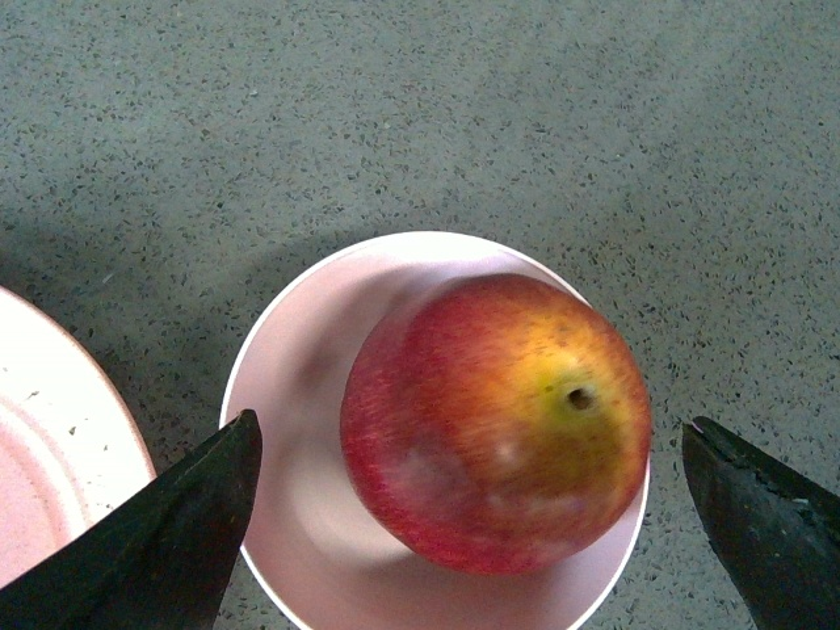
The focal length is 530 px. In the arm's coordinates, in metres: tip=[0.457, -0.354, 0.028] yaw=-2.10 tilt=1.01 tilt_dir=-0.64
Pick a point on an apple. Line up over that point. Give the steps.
Apple: at (496, 406)
Spot straight below the gripper: (455, 441)
Offset right in the image: about 0.008 m
Offset up in the image: about 0.007 m
Image right, in the arm's axes = (cos(yaw), sin(yaw)) = (cos(-2.10), sin(-2.10)) = (-0.505, -0.863)
Image up, in the arm's axes = (-sin(yaw), cos(yaw)) = (0.863, -0.505)
Move = offset right * image right + offset up * image up = 0.008 * (-0.505, -0.863) + 0.007 * (0.863, -0.505) = (0.002, -0.010) m
Target = tip + move = (0.457, -0.354) + (0.002, -0.010) = (0.459, -0.364) m
Length of the move = sqrt(0.002^2 + (-0.010)^2) = 0.010 m
Lined up to begin with (within 0.02 m)? 0.010 < 0.02, so yes
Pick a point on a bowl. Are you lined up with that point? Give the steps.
Bowl: at (336, 574)
Spot straight below the gripper: (455, 441)
Offset right in the image: about -0.019 m
Offset up in the image: about -0.024 m
Image right, in the arm's axes = (cos(yaw), sin(yaw)) = (cos(-2.10), sin(-2.10)) = (-0.505, -0.863)
Image up, in the arm's axes = (-sin(yaw), cos(yaw)) = (0.863, -0.505)
Move = offset right * image right + offset up * image up = -0.019 * (-0.505, -0.863) + (-0.024) * (0.863, -0.505) = (-0.011, 0.029) m
Target = tip + move = (0.457, -0.354) + (-0.011, 0.029) = (0.446, -0.325) m
Length of the move = sqrt((-0.011)^2 + 0.029^2) = 0.031 m
Lined up (within 0.02 m)? 0.031 >= 0.02, so no
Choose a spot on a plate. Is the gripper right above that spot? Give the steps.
Plate: at (74, 456)
Spot straight below the gripper: (455, 441)
Offset right in the image: about -0.099 m
Offset up in the image: about 0.006 m, ignoring height (the point only appears below the landing spot because of the viewpoint)
Image right, in the arm's axes = (cos(yaw), sin(yaw)) = (cos(-2.10), sin(-2.10)) = (-0.505, -0.863)
Image up, in the arm's axes = (-sin(yaw), cos(yaw)) = (0.863, -0.505)
Move = offset right * image right + offset up * image up = -0.099 * (-0.505, -0.863) + 0.006 * (0.863, -0.505) = (0.055, 0.082) m
Target = tip + move = (0.457, -0.354) + (0.055, 0.082) = (0.512, -0.272) m
Length of the move = sqrt(0.055^2 + 0.082^2) = 0.099 m
Lined up (within 0.02 m)? 0.099 >= 0.02, so no
